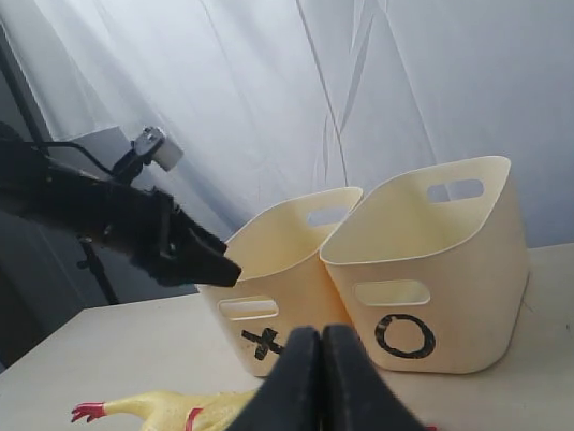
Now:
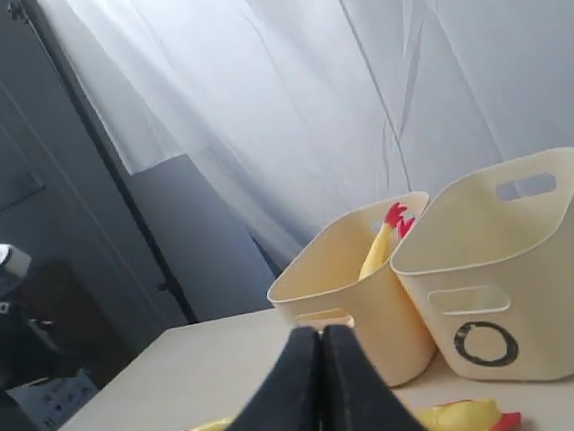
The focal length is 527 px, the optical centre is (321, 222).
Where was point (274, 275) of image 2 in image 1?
hidden
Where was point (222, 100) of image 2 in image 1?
[162, 75]
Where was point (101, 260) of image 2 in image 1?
[16, 232]
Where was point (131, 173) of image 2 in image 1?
[56, 140]
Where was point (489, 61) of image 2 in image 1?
[431, 66]
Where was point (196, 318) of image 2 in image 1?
[117, 299]
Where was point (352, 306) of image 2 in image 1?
[277, 294]
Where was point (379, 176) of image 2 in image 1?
[317, 168]
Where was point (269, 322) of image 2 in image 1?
[193, 307]
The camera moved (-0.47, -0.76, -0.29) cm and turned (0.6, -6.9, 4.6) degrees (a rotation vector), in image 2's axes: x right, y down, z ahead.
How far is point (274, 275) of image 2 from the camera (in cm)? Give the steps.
Same point in image 1: hidden, so can't triangulate
Depth by eye ~ 127.6 cm
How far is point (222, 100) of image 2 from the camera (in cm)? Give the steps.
Same point in image 1: (162, 75)
Lens distortion: small
Without the rotation = (162, 75) rotated by (-0.6, 6.9, -4.6) degrees = (219, 95)
Parallax in y = 95 - 100 = -5 px, too small to triangulate
Depth by eye ~ 108.4 cm
